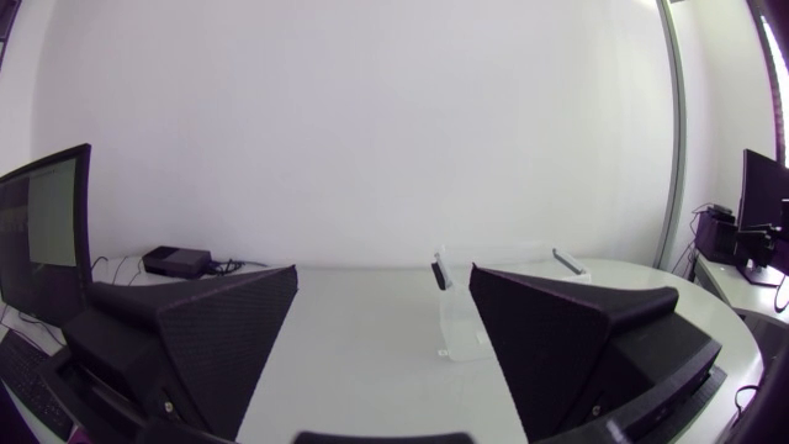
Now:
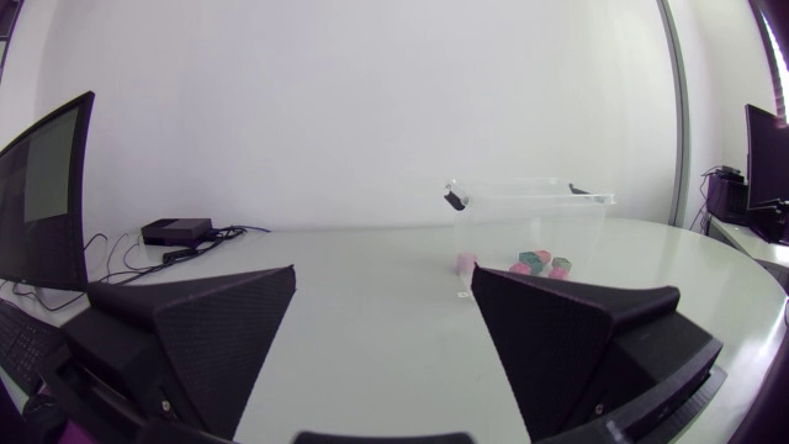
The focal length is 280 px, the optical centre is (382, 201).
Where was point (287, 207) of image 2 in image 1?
[284, 245]
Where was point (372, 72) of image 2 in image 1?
[370, 118]
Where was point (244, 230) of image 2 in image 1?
[243, 264]
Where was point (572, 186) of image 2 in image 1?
[555, 252]
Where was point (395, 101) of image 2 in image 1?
[391, 149]
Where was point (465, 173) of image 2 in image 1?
[456, 219]
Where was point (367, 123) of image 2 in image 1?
[363, 170]
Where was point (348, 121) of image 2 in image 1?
[344, 167]
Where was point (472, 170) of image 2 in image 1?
[463, 217]
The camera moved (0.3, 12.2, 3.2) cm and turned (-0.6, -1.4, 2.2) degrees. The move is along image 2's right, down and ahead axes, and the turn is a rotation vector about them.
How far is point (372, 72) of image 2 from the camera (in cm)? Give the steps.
Match in image 1: (370, 118)
Lens distortion: too large to triangulate
Depth ≈ 72.5 cm
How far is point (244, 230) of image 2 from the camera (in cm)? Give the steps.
Match in image 1: (243, 264)
Lens distortion: too large to triangulate
Depth ≈ 80.1 cm
